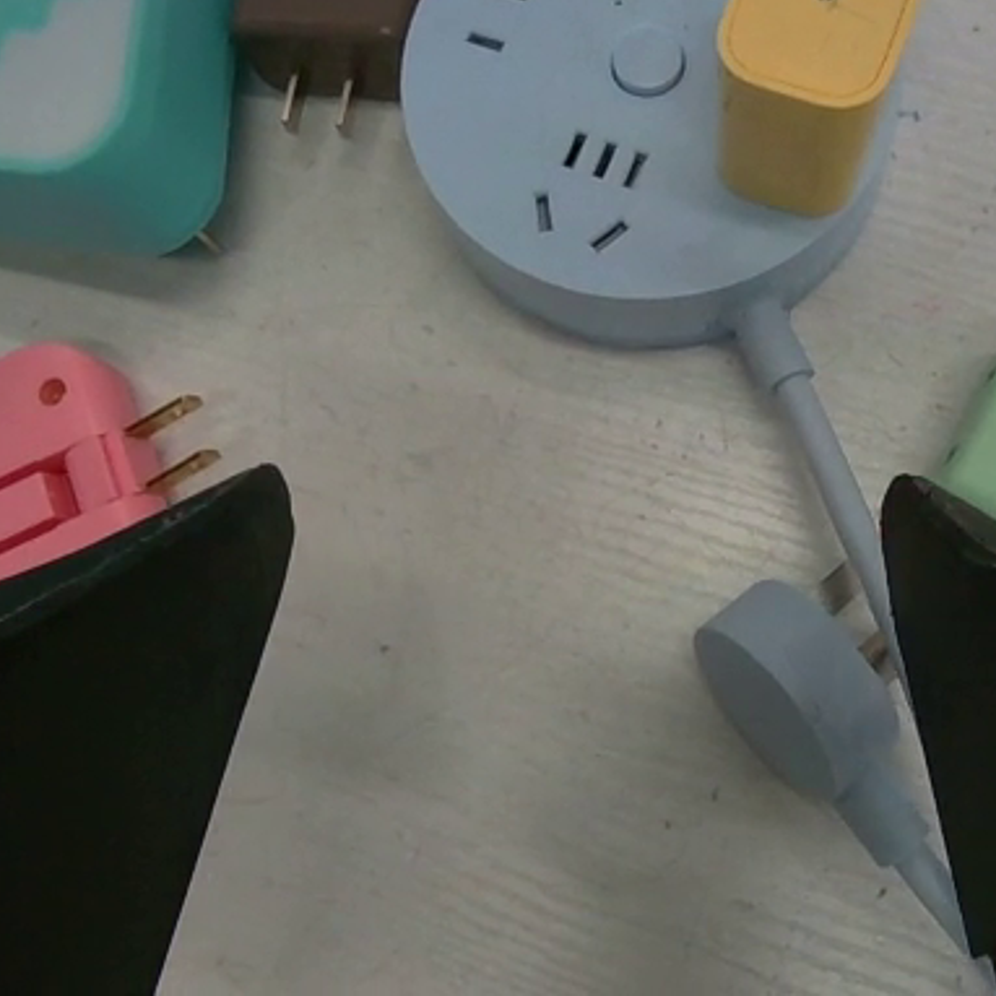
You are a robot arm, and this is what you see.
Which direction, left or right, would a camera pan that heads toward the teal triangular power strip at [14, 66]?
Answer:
left
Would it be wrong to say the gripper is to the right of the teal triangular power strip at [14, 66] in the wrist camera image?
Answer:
no
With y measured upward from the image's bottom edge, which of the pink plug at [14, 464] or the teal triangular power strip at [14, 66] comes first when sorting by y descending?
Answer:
the teal triangular power strip
